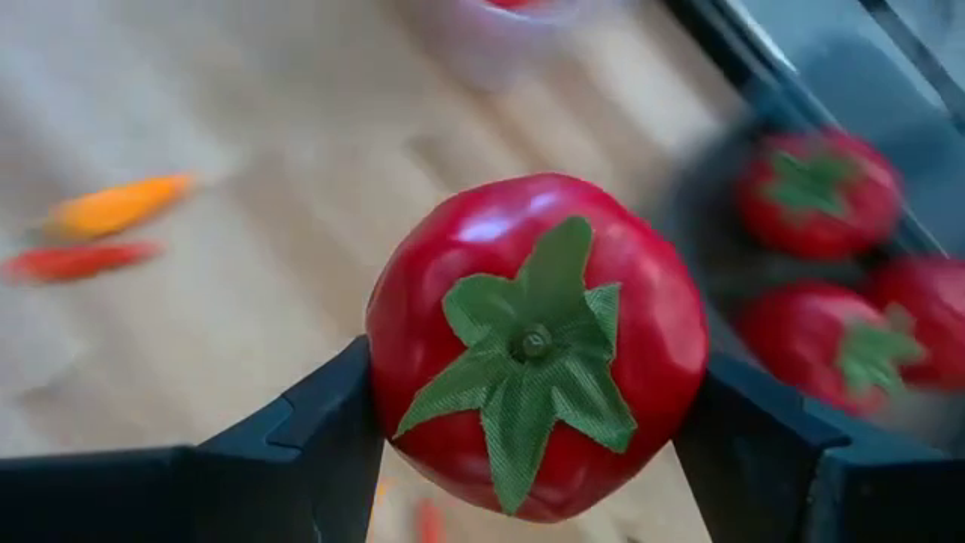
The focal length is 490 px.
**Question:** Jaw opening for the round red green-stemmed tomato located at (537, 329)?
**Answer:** The estimated width of the round red green-stemmed tomato located at (537, 329) is 2.2 inches.

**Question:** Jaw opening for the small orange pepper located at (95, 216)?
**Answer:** The estimated width of the small orange pepper located at (95, 216) is 0.8 inches.

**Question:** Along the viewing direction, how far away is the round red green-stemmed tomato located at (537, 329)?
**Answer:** Measured from the camera, the round red green-stemmed tomato located at (537, 329) is 3.0 inches away.

